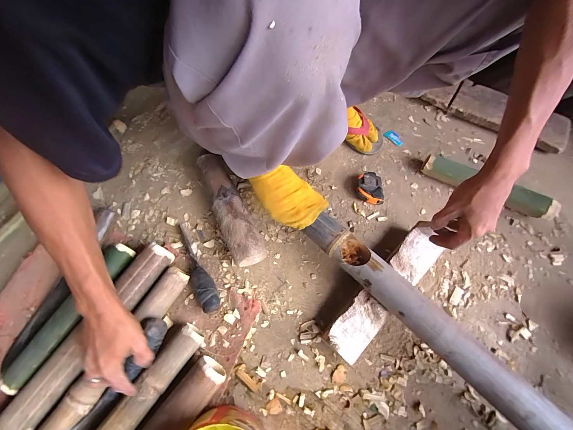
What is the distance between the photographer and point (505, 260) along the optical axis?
1.794 feet

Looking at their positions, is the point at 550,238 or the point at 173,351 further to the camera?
the point at 550,238

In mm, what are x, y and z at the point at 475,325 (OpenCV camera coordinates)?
(360, 209, 497)

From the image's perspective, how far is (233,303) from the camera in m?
0.507

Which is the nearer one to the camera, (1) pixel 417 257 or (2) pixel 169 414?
(2) pixel 169 414

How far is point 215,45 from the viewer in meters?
0.135

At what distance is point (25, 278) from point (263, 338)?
481mm

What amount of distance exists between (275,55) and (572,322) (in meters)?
0.724

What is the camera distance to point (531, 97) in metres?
0.282

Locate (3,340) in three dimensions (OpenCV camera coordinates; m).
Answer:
(-0.509, 0.226, 0.470)

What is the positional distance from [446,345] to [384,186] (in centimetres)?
34.7

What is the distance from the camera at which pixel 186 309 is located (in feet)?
1.648

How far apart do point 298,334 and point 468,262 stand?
15.06 inches

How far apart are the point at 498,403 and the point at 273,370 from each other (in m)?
0.337

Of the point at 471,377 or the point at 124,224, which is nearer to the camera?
the point at 471,377

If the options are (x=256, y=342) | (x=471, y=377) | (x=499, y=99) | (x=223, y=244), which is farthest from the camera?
(x=499, y=99)

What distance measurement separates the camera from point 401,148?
2.166 feet

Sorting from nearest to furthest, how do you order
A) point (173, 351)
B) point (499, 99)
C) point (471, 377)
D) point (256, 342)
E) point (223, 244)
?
point (471, 377) < point (173, 351) < point (256, 342) < point (223, 244) < point (499, 99)

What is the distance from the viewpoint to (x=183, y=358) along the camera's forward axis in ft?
1.449

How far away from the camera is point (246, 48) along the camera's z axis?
0.126 meters

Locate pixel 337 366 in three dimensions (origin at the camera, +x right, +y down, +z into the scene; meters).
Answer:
(0.093, 0.274, 0.472)

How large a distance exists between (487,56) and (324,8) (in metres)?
0.362

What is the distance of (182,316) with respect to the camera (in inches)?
19.64
